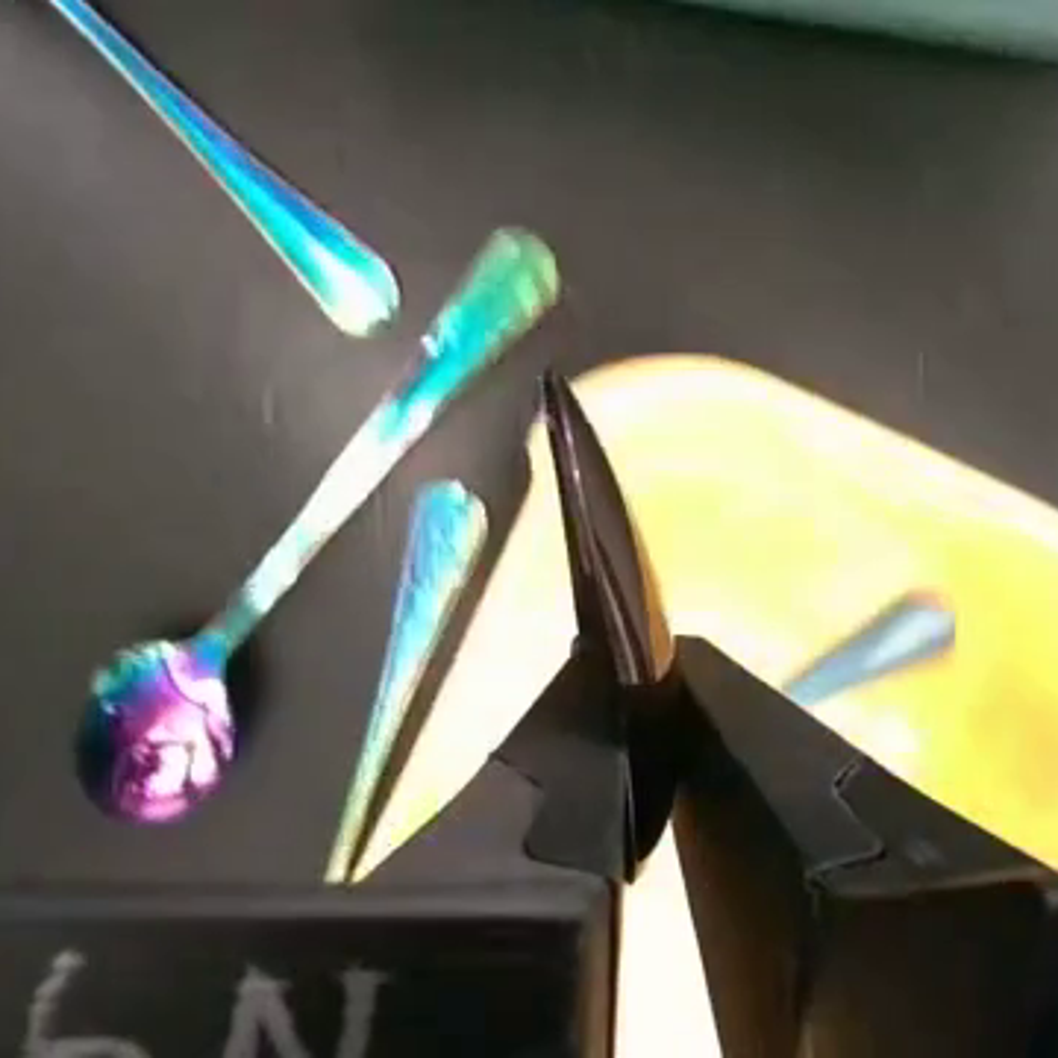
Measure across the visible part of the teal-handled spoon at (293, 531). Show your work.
Physical size ≈ 19.8 cm
Edge pixels: (104, 804), (504, 231)
Apparent size = √((504 - 104)² + (804 - 231)²) = 699 px
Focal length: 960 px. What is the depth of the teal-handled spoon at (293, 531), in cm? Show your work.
Distance = focal length · physical size / apparent size = 960 · 19.8 / 699 = 27.2 cm
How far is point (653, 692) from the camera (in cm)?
9.1
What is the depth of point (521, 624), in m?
0.267
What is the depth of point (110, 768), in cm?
27.0
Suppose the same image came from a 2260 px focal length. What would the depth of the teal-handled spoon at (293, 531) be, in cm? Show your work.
Distance = focal length · physical size / apparent size = 2260 · 19.8 / 699 = 64.0 cm
